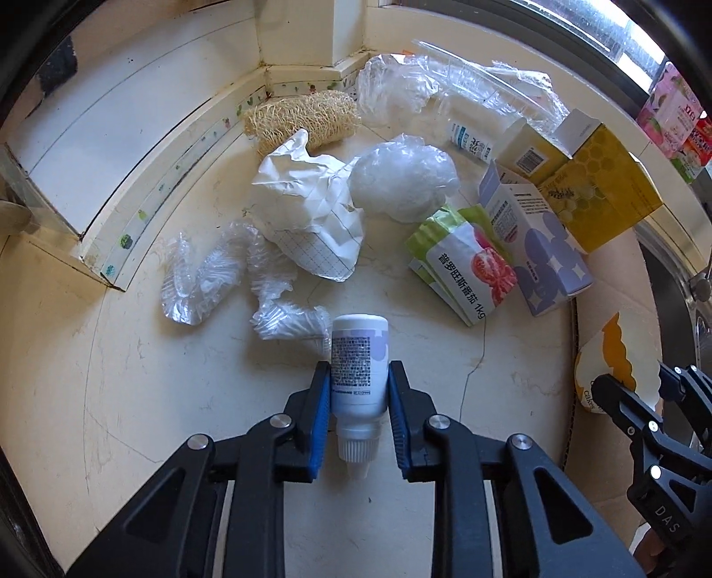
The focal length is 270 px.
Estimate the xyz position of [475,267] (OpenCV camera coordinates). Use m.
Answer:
(0.071, -0.019, 0.150)

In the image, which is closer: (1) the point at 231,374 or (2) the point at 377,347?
(2) the point at 377,347

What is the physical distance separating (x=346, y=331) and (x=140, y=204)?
0.18 metres

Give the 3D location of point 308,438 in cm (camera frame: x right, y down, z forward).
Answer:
(-1.4, 4.2, 7.5)

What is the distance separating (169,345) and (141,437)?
68 mm

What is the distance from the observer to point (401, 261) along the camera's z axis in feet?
0.59

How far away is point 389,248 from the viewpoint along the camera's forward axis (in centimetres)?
18.2

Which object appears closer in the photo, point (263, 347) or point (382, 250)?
point (263, 347)

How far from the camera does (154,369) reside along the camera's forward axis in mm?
139

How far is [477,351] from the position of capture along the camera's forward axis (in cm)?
15.8

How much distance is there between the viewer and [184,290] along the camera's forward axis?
6.13 inches

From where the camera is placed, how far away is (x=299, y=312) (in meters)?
0.14

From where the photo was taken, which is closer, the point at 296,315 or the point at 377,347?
the point at 377,347

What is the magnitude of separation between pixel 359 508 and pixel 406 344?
0.329 ft

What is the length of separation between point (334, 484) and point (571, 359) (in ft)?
0.60

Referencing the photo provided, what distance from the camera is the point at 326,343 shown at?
147 millimetres

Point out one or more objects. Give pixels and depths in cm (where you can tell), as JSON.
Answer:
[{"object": "paper cup", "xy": [616, 360]}, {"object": "pink packet", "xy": [668, 111]}, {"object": "bottle", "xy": [359, 360], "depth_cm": 10.6}]

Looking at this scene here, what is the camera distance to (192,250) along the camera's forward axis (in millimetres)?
176
